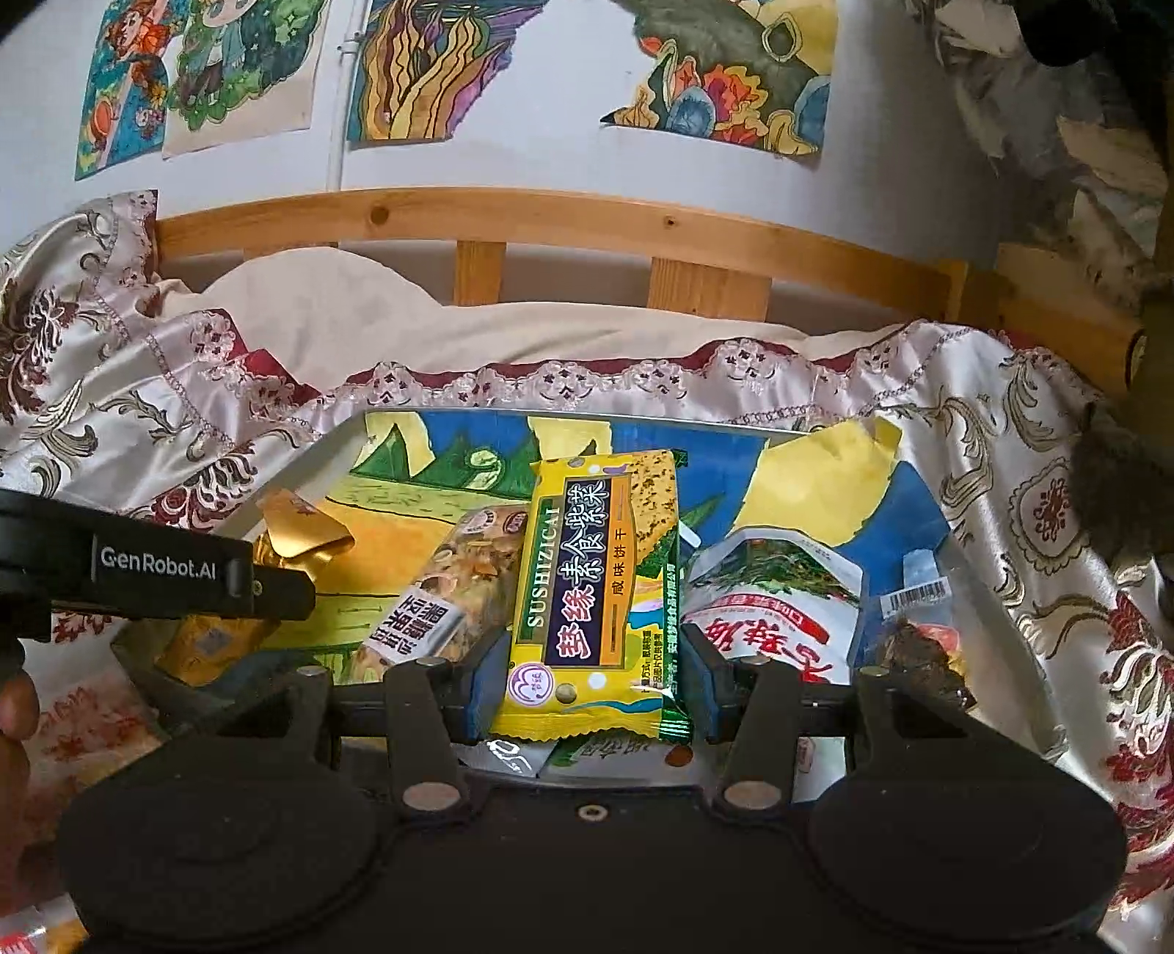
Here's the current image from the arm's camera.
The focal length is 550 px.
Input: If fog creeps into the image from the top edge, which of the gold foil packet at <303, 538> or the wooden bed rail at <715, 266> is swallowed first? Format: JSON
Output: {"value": "the wooden bed rail"}
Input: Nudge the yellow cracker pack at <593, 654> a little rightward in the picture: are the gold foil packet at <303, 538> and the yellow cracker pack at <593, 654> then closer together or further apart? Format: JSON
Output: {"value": "further apart"}
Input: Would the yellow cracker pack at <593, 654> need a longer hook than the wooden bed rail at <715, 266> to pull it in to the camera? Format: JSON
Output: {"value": "no"}
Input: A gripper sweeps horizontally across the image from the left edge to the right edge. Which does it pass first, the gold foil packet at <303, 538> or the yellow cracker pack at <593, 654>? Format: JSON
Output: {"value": "the gold foil packet"}
